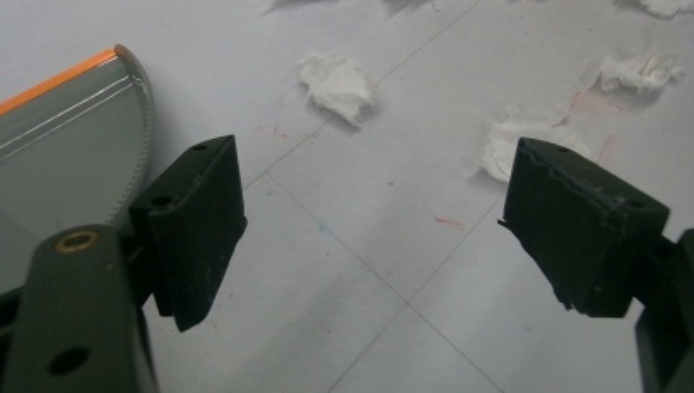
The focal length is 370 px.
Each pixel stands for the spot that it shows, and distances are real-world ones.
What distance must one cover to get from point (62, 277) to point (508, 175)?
171 mm

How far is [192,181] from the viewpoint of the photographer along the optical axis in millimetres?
82

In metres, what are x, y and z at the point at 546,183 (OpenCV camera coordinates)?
(0.048, -0.003, 0.089)

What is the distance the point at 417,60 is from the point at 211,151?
161 millimetres

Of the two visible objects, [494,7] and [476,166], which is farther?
[494,7]

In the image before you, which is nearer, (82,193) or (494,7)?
(82,193)

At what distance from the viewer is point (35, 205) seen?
0.182 m

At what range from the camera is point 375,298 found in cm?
15.5

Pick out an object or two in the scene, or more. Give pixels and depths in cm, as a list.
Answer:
- tissue (335, 74): 21.2 cm
- dustpan (57, 135): 20.3 cm

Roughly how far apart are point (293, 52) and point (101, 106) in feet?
0.374

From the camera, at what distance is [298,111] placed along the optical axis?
205mm

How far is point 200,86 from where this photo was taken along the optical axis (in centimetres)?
21.8

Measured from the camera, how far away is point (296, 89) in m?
0.213

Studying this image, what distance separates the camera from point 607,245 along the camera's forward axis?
0.073 meters

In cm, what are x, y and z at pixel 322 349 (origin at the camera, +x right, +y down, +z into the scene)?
(-1.0, 6.0, 14.6)

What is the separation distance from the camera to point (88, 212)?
0.179m

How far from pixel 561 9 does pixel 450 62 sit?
8.9 cm

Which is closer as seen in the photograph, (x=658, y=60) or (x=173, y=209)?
(x=173, y=209)
